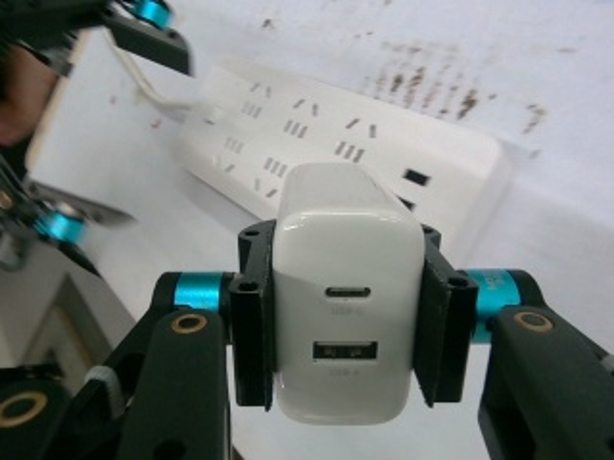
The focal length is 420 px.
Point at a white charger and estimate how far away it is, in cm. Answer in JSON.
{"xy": [350, 236], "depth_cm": 8.1}
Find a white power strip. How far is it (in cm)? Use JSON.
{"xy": [273, 121], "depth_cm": 25.5}
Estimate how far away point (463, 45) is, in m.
0.23
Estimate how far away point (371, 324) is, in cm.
8.7
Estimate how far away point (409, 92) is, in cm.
23.7
